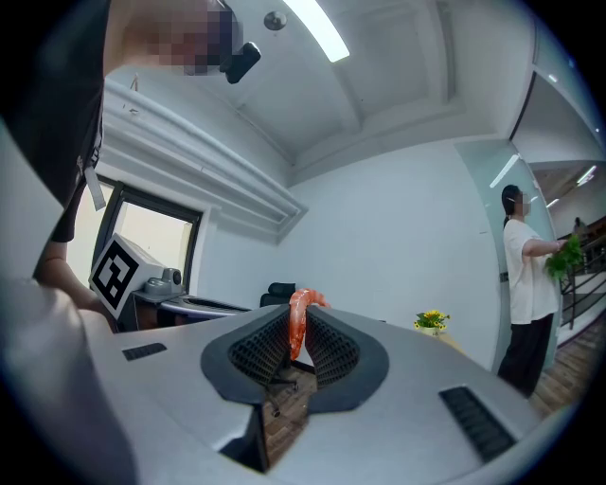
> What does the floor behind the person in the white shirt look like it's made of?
It looks like wooden planks or a wood-look covering.
> camera to the spot at (298, 230) distance pls
Reply in plain English.
Somewhere near 75.0 in.
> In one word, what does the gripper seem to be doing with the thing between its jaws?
Holding
> Can you measure the spot at (172, 253) to the shrimp at pixel (298, 327)? Reply in plain English.
Straight line: 67.3 in.
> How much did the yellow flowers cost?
Can't tell from the photo.
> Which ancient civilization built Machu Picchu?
Machu Picchu was built by the Inca, in the 15th century.
